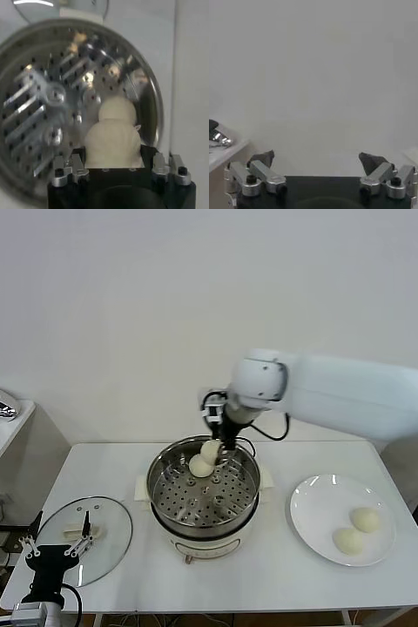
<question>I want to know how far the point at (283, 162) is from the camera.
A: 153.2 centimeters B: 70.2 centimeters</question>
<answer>B: 70.2 centimeters</answer>
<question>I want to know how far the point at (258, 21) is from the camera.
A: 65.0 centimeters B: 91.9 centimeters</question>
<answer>A: 65.0 centimeters</answer>
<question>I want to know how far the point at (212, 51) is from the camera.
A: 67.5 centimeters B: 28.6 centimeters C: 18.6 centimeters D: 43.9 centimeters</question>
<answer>A: 67.5 centimeters</answer>
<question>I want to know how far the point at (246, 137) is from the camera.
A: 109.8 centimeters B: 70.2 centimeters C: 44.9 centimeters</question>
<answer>B: 70.2 centimeters</answer>
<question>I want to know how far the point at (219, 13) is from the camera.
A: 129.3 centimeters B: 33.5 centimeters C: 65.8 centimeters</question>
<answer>C: 65.8 centimeters</answer>
